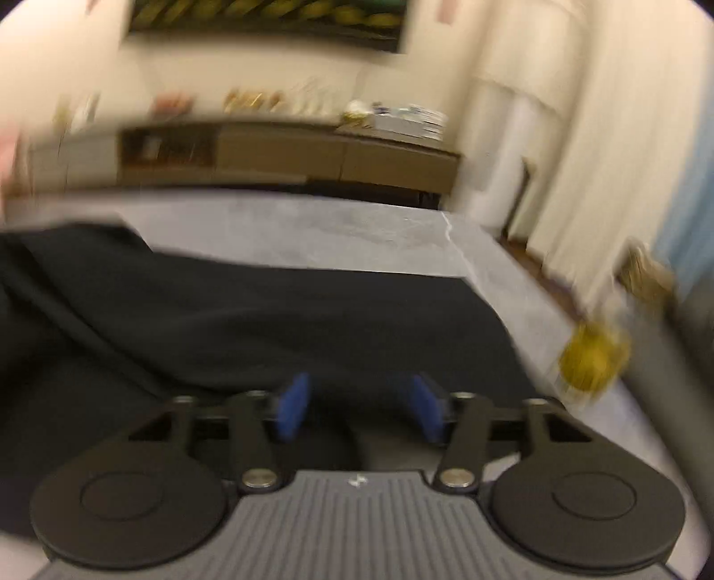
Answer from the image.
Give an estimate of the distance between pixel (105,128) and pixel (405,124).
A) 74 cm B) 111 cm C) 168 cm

C)

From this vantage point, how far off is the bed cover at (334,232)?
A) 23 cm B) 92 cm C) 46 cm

C)

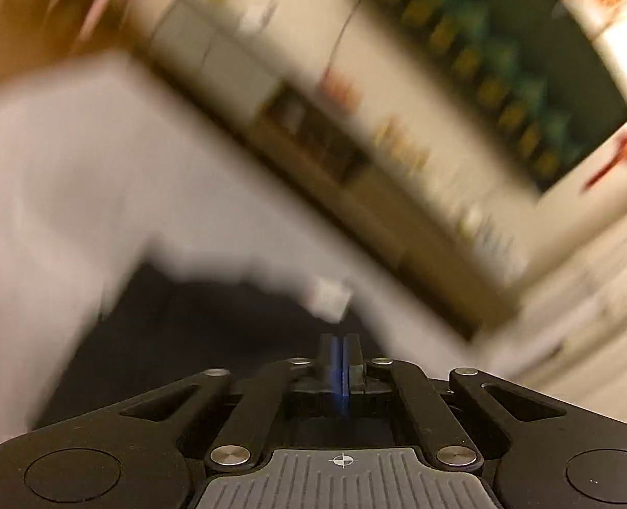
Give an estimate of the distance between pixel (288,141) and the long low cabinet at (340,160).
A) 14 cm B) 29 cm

B)

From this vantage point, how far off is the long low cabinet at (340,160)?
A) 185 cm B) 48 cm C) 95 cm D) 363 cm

A)

